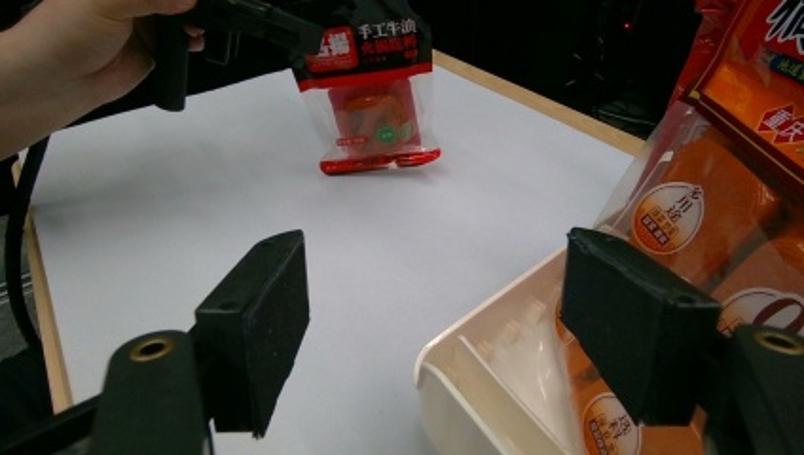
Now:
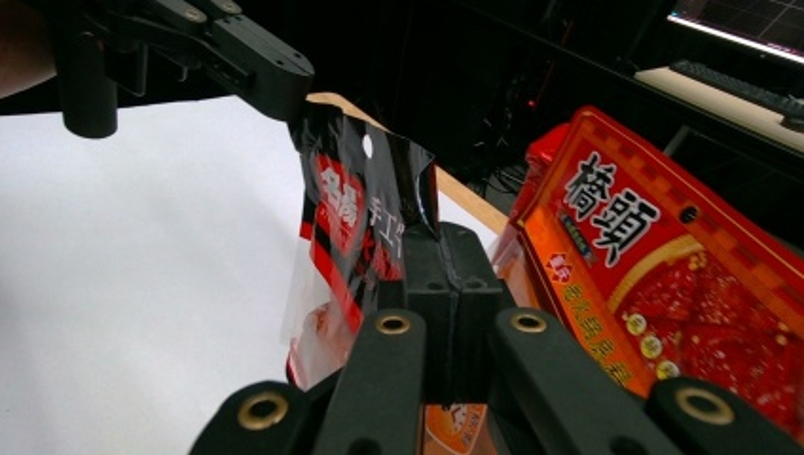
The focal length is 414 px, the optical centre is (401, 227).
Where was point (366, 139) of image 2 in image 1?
moved
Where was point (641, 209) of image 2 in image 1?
out of view
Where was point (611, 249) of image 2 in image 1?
out of view
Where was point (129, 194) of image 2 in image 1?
[237, 163]
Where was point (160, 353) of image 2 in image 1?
hidden
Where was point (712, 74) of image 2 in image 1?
out of view
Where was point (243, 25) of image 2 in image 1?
moved
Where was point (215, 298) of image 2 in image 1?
[333, 249]
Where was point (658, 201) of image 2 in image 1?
out of view
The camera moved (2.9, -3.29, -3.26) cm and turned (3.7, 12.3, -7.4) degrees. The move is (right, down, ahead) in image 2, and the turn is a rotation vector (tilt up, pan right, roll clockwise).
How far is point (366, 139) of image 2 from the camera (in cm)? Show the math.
Match in image 1: it moved, so can't triangulate
Depth by eye: about 12.7 cm
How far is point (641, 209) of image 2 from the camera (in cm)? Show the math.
Match in image 1: out of view, so can't triangulate
Depth by eye: about 18.5 cm
